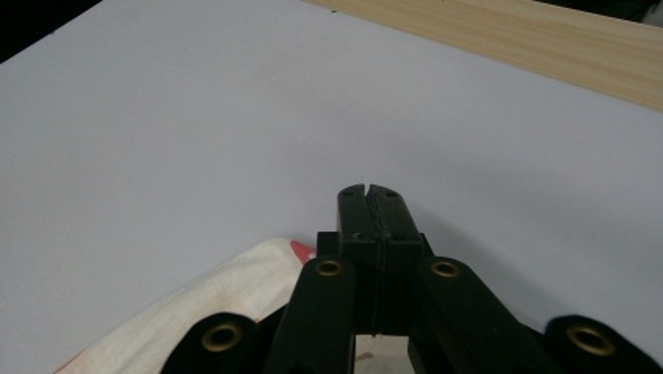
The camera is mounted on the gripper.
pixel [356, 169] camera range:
16.1 cm
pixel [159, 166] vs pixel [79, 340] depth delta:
4.5 cm
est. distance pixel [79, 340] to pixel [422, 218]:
14.9 cm
